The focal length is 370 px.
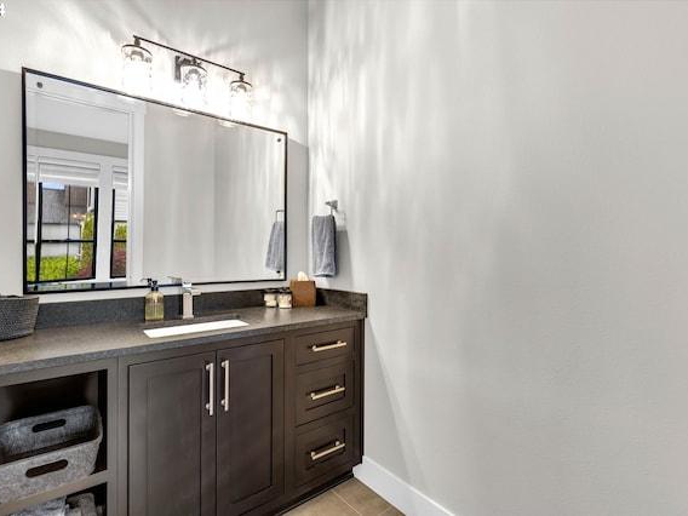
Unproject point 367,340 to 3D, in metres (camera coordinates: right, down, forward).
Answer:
(0.13, 0.47, 2.08)

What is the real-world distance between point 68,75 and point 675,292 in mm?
2469

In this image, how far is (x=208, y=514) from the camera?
59.5 inches

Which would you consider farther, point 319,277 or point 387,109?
point 319,277

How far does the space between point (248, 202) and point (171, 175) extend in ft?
1.53

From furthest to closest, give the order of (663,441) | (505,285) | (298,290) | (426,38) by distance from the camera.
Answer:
(298,290) > (426,38) > (505,285) > (663,441)

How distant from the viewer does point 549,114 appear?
1.33 metres

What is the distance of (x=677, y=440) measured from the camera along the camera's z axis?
107cm

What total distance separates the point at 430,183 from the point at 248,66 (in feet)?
4.56

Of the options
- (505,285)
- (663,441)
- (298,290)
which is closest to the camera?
(663,441)

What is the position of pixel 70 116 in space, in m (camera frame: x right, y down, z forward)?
(-1.25, -0.65, 1.66)

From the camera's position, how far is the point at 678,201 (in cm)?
106

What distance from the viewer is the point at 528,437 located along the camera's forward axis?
140 cm

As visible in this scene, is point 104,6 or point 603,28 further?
point 104,6

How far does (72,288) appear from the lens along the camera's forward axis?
1.65 m

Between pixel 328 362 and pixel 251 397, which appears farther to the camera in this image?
pixel 328 362

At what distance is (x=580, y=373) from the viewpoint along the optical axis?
49.5 inches

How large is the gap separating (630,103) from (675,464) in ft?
3.53

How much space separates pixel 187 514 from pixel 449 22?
2.35 metres

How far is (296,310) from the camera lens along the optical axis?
2138 mm

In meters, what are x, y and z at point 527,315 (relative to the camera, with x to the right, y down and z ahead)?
(0.69, 0.22, 1.39)

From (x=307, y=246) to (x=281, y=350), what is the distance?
3.07 feet

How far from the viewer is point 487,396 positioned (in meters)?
1.52
